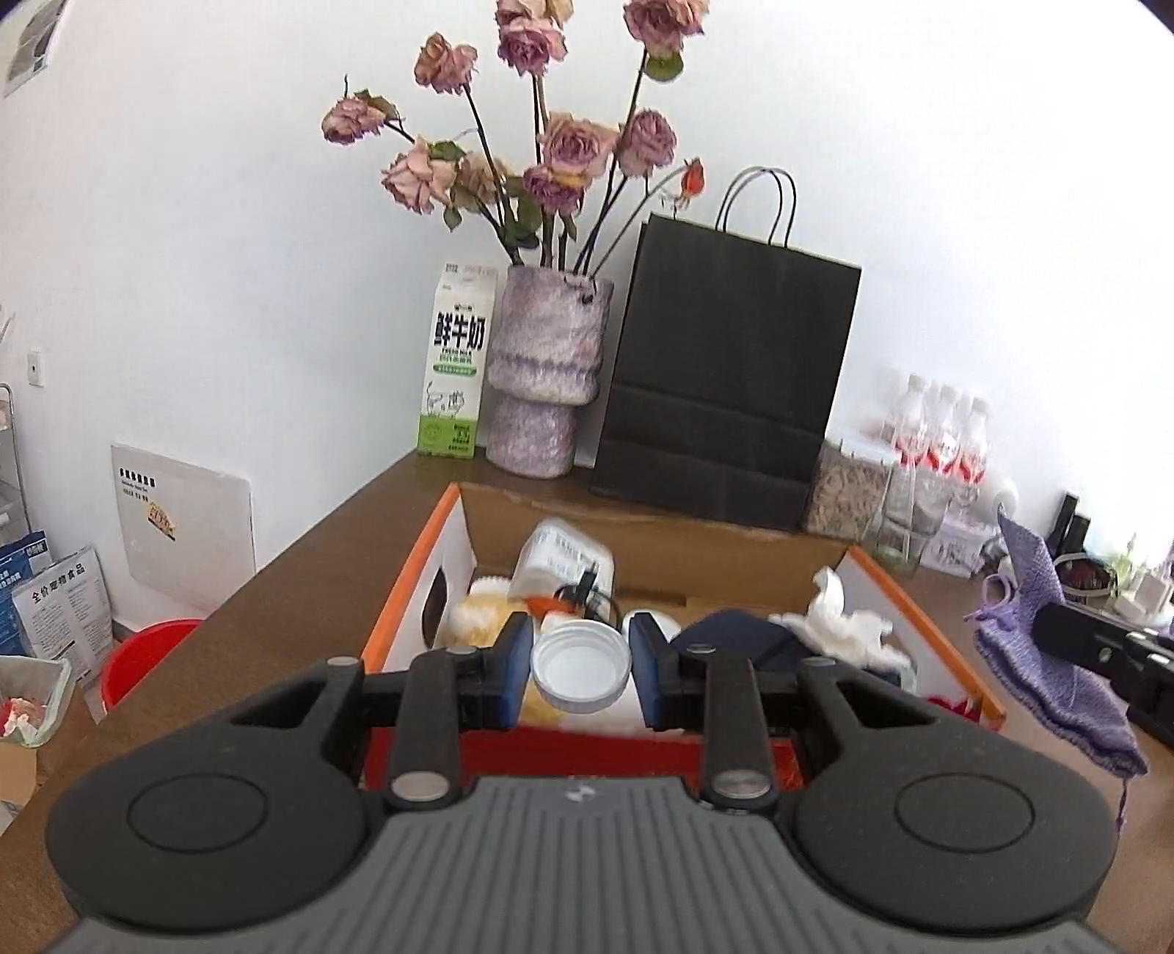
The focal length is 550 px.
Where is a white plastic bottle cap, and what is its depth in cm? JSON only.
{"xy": [580, 667], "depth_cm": 13.0}
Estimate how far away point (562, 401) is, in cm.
61.8
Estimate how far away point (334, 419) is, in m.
0.778
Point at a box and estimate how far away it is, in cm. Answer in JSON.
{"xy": [682, 568], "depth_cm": 43.1}
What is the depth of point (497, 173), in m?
0.555
